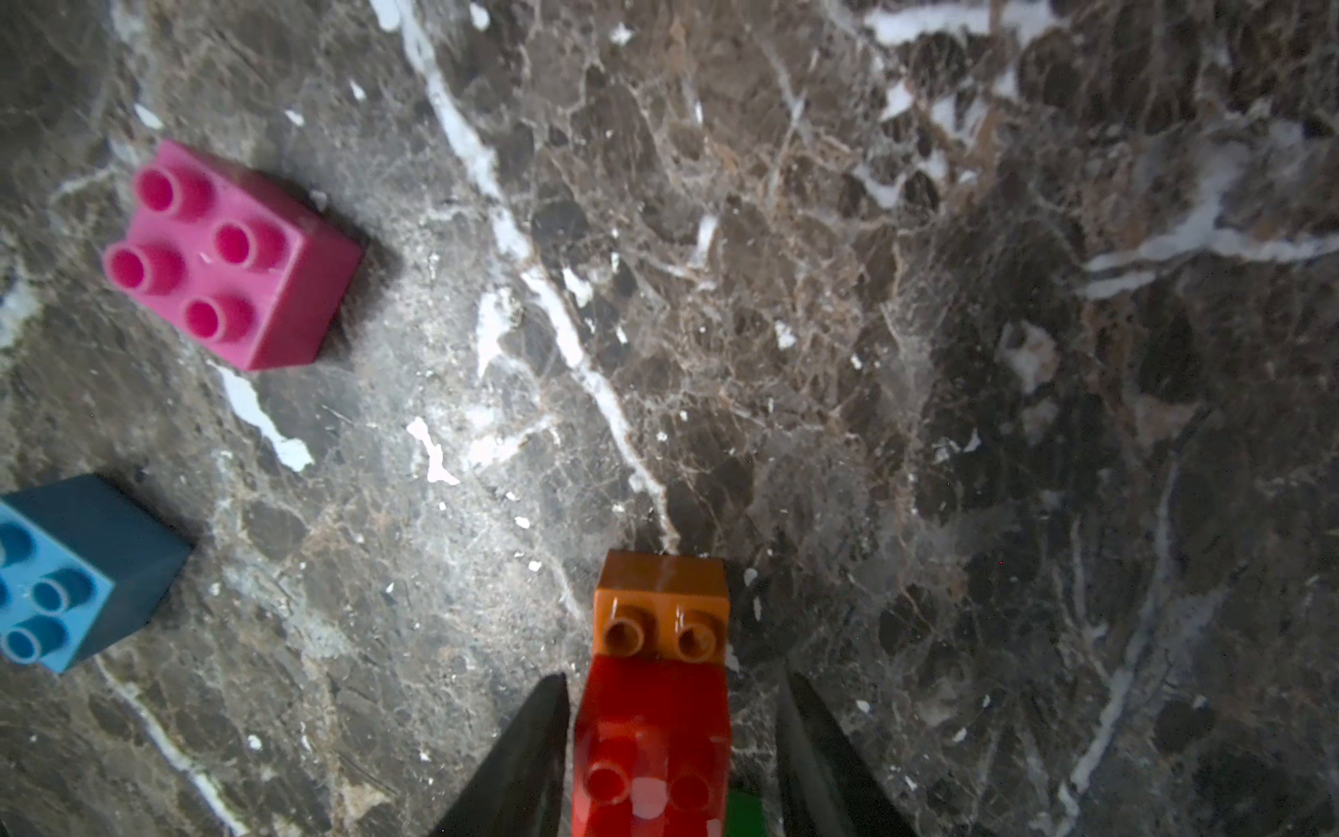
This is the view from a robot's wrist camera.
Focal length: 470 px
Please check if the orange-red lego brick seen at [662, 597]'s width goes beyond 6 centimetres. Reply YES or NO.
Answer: NO
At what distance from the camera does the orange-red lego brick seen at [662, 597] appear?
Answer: 10.6 centimetres
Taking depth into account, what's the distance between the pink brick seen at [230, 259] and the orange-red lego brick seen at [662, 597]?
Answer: 11.1 centimetres
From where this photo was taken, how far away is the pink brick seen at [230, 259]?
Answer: 9.4 centimetres
